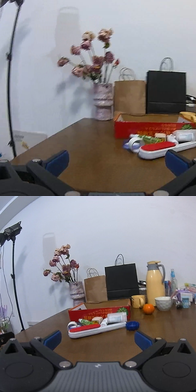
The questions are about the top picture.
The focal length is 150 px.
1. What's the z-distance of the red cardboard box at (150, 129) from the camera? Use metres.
0.543m
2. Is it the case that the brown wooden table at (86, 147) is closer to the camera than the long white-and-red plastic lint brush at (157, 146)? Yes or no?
No
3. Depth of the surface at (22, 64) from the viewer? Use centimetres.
123.8cm
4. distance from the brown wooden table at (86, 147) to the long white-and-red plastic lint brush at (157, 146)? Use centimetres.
23.8cm
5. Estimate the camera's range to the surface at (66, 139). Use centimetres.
57.4cm
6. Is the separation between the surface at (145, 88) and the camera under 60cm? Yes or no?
No
